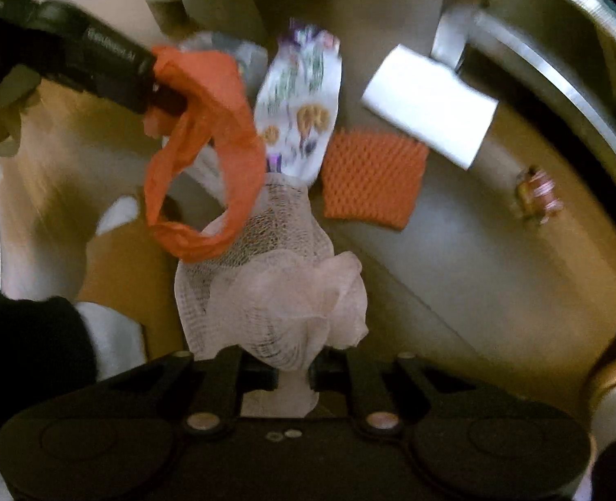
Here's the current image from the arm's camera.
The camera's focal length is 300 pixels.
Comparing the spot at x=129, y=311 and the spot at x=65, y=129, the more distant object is the spot at x=65, y=129.
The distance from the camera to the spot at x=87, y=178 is 34.0 centimetres.
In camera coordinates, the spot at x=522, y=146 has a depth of 25.4 centimetres.
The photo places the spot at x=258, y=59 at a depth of 29.3 centimetres.
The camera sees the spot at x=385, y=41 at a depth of 28.1 centimetres.
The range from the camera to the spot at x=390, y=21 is 27.9 centimetres.
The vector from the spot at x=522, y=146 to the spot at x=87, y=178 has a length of 55.2 centimetres.
